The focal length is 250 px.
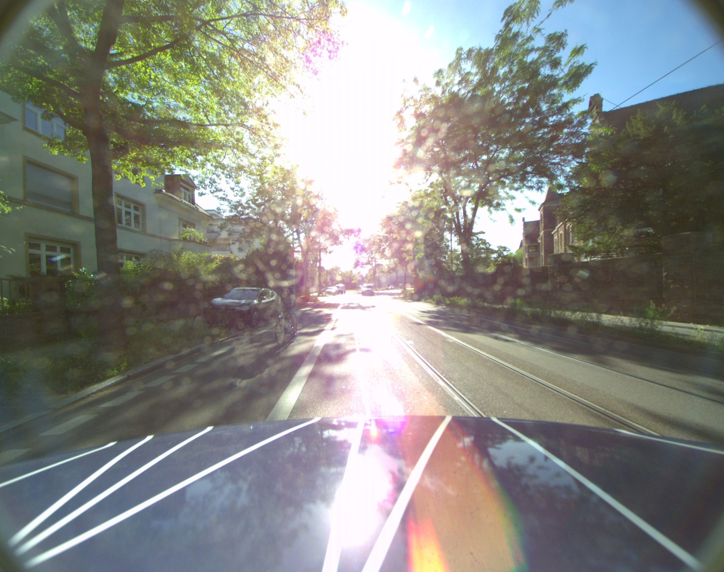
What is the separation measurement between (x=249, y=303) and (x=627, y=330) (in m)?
12.2

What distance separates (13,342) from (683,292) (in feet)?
60.8

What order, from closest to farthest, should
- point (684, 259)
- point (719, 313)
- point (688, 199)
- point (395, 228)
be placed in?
point (719, 313) → point (684, 259) → point (688, 199) → point (395, 228)

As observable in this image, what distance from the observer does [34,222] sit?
10809 millimetres

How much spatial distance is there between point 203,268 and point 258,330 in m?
11.3

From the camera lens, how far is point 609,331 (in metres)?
7.39

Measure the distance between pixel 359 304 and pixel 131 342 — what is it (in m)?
17.1

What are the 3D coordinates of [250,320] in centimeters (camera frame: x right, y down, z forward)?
(-437, 134, 998)

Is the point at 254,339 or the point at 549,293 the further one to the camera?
the point at 549,293

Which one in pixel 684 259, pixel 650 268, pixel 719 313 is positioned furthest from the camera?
pixel 650 268

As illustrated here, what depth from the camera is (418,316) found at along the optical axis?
44.3 feet

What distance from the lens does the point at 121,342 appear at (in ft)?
17.9

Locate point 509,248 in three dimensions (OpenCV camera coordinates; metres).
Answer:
(43.69, -10.98, 75.25)

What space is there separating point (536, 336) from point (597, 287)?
14.1 ft

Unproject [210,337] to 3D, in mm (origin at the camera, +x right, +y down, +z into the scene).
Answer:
(-4548, 1539, 7671)

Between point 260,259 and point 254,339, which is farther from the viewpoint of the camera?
point 260,259

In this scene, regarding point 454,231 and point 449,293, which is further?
point 449,293

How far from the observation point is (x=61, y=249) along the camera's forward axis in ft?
39.4

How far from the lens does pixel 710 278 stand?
24.0ft

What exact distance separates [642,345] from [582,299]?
6.23 metres

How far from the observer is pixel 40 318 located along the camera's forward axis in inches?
267

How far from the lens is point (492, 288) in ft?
61.7

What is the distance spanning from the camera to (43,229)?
11094 mm
